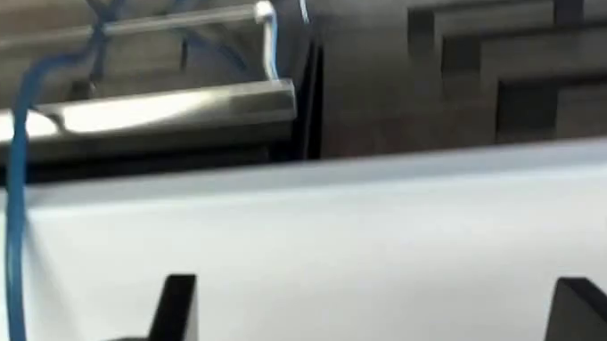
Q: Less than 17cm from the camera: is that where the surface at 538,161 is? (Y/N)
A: N
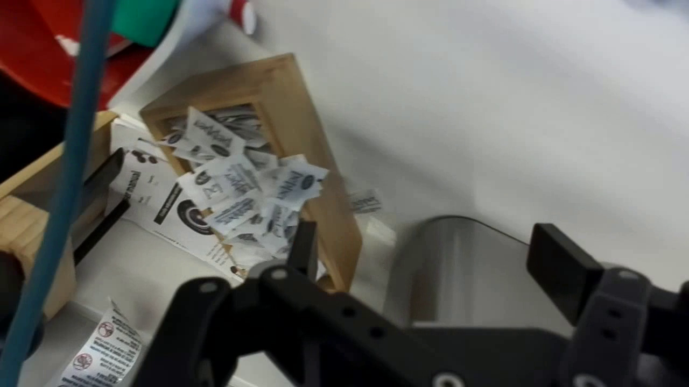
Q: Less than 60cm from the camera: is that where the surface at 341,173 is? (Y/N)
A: Y
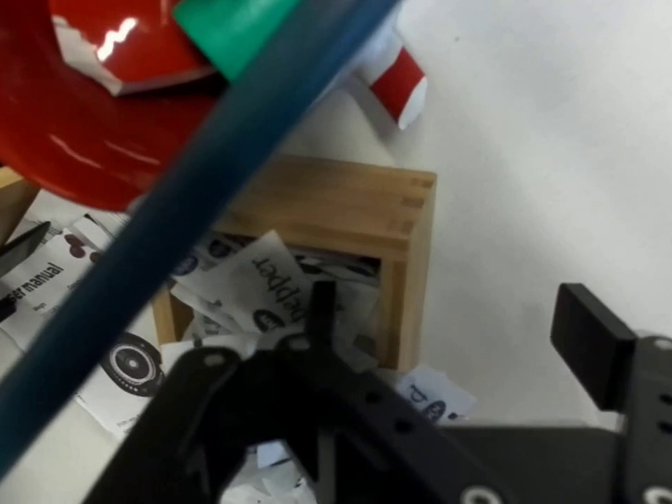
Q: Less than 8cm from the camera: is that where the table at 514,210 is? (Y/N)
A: N
